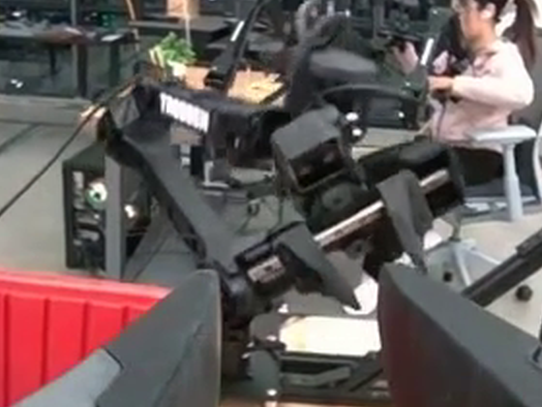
camera-nearest of the spot at pixel <215, 342> and the spot at pixel <2, 208> = spot at pixel <215, 342>
foreground pick, the spot at pixel <492, 380> vs the spot at pixel <374, 390> = spot at pixel <492, 380>
the spot at pixel <194, 373> distance from lens (inches) = 3.1
distance from camera to the spot at pixel <175, 250> (inches) = 95.8
distance camera to the spot at pixel <302, 187> (inches) = 19.3
measured distance the spot at pixel <2, 208> to the spot at pixel <374, 390> (inches) = 112.3
